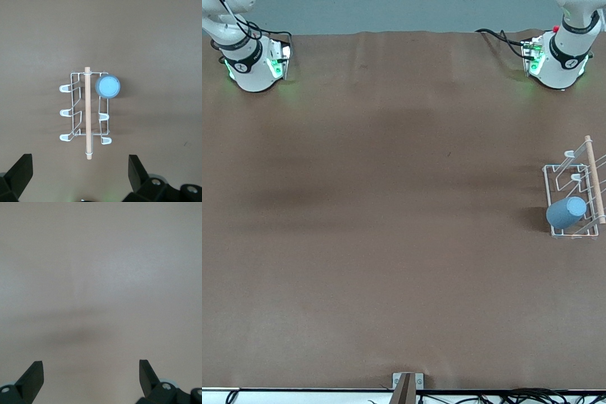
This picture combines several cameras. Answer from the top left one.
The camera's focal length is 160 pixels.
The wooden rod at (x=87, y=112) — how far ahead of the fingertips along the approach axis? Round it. About 27 cm.
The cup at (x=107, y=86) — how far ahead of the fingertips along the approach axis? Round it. About 27 cm.
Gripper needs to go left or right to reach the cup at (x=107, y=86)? Right.
